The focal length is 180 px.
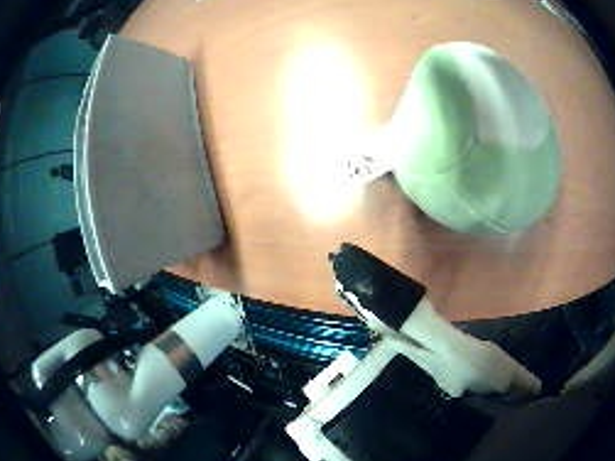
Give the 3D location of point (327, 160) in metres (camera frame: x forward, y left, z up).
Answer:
(0.181, -0.020, 0.072)

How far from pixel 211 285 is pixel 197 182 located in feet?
0.62

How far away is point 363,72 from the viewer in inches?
5.59

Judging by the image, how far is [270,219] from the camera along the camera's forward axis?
22.3 cm

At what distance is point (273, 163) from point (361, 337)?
28.6cm

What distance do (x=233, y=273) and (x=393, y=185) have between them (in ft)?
0.83

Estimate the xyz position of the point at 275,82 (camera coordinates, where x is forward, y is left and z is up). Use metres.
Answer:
(0.174, 0.037, 0.171)

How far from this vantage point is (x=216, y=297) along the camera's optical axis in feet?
1.13

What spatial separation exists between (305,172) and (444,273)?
18.7cm

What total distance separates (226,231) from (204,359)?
22.3 centimetres

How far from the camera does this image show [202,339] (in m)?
0.26

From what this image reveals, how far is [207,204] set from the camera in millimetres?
227

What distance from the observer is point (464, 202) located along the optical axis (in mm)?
66

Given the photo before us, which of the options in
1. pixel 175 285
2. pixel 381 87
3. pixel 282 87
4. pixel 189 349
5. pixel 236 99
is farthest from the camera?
pixel 175 285

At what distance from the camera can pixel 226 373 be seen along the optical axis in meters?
0.69

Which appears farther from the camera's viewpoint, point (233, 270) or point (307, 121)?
point (233, 270)

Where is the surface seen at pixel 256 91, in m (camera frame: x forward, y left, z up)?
(0.184, 0.063, 0.168)

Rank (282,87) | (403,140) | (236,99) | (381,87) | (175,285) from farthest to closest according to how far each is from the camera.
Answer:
(175,285) > (236,99) > (282,87) > (381,87) > (403,140)

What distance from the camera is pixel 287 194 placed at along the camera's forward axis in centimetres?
20.6

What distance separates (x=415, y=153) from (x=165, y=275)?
641mm

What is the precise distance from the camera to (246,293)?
10.87 inches

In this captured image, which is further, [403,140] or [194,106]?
[194,106]

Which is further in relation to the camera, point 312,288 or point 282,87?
point 312,288
